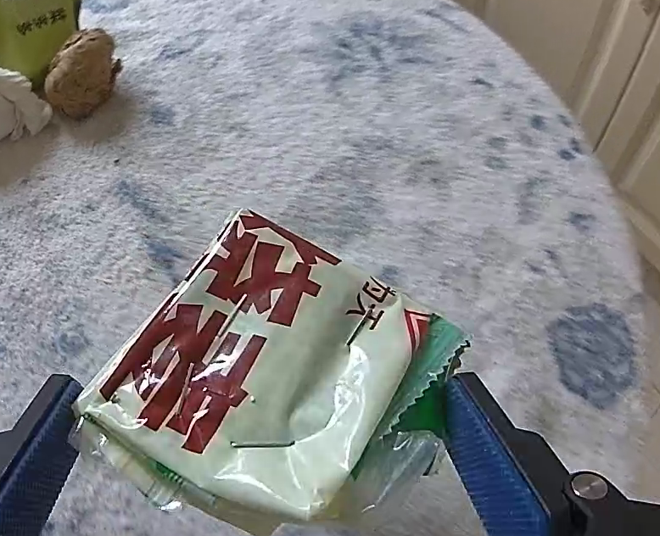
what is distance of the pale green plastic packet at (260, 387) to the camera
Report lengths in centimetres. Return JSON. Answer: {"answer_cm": 10}
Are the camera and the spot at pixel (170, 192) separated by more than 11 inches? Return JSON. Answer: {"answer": false}
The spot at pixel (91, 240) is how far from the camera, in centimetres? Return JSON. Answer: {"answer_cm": 19}
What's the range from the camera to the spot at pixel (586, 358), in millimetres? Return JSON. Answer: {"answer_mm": 170}
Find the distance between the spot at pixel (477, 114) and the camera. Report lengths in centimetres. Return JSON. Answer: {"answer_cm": 23}
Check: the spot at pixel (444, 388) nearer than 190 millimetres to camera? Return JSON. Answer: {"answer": true}
